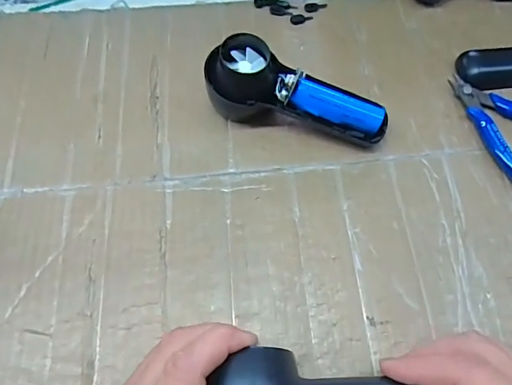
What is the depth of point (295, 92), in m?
0.310
